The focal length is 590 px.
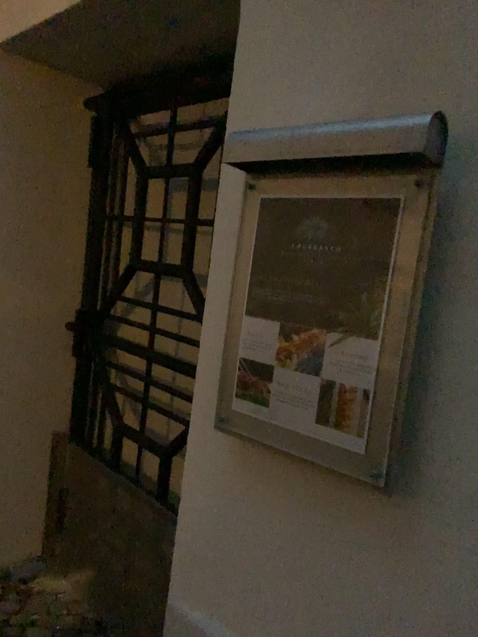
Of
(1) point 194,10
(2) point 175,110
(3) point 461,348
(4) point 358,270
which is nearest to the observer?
(3) point 461,348

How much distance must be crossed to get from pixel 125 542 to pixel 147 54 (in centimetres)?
172

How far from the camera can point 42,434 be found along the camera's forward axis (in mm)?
2547

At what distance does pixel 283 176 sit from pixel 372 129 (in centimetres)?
22

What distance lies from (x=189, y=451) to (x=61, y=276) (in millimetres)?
1451

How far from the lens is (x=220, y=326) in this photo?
1216 millimetres

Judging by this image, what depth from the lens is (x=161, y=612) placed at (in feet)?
6.27

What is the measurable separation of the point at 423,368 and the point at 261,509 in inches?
17.5

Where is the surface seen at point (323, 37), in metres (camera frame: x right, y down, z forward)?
(0.15, -0.52, 1.09)

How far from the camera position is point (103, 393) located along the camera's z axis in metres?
2.48

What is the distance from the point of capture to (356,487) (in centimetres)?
103

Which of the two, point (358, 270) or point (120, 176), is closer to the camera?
point (358, 270)

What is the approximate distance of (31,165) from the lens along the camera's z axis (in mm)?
2359

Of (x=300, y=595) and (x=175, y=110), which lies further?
(x=175, y=110)

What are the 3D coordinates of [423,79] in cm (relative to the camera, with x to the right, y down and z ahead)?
(30, -39, 96)

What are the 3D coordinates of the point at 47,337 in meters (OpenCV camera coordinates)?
(-0.82, 0.08, 2.51)

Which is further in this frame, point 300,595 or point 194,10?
point 194,10

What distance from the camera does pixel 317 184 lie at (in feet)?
3.41

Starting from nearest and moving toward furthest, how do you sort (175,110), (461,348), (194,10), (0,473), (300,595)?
1. (461,348)
2. (300,595)
3. (194,10)
4. (175,110)
5. (0,473)

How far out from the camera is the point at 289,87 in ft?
3.73

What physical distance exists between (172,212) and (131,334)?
52 centimetres

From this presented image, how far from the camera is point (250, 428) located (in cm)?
113

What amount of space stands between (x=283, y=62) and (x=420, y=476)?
801 mm
